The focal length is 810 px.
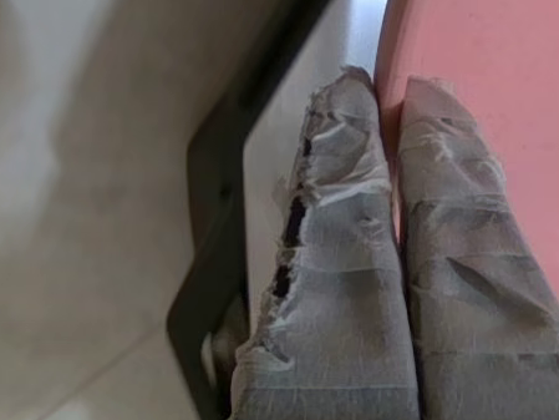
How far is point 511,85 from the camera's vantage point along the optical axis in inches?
6.14

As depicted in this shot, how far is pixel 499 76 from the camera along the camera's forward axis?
154mm

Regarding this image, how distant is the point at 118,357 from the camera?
77.6 cm

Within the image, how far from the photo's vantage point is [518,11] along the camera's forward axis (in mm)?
147

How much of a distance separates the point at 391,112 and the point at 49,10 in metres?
0.568

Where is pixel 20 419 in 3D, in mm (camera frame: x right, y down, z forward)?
(-236, 191, 767)

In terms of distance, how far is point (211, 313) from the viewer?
53.7 cm

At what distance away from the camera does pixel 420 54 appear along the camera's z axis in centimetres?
13.4

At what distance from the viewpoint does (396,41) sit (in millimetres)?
129

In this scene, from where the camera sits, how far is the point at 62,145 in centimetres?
68.5

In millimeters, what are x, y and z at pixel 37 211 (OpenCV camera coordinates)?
(-204, 0, 700)

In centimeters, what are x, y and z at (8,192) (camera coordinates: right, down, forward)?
(-22.5, -1.5, 68.5)

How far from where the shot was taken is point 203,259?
52.6cm

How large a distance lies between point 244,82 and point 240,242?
0.334 ft

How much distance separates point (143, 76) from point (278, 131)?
0.237m
